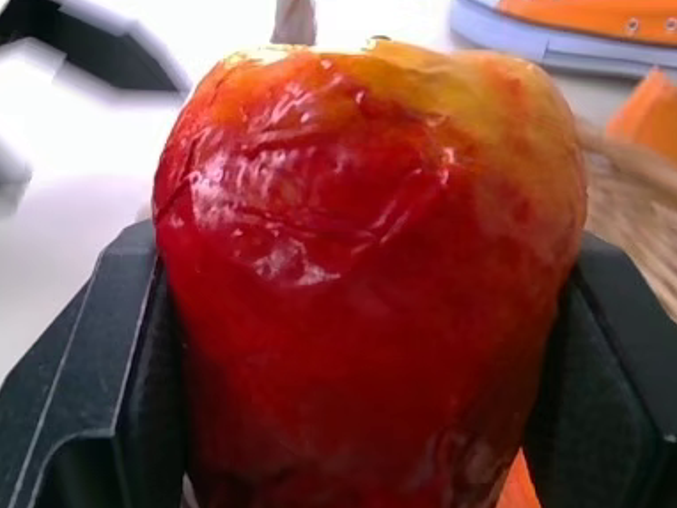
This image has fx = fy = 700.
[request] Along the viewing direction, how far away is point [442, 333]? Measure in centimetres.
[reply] Depth: 7 cm.
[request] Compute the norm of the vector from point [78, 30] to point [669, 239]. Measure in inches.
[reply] 9 in
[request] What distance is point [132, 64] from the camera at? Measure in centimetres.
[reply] It's roughly 22 cm from the lens.
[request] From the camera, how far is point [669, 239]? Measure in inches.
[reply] The depth is 11 in.
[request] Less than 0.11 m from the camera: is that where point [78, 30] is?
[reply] No
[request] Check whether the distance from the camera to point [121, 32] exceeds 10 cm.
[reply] Yes
